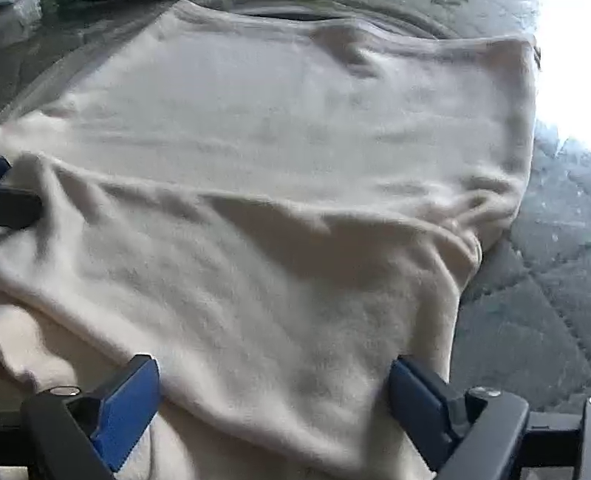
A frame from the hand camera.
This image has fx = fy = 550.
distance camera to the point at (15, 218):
221mm
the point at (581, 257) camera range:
206mm
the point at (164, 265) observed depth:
209mm
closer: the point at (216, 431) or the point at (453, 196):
the point at (216, 431)
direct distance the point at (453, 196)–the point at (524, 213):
35mm
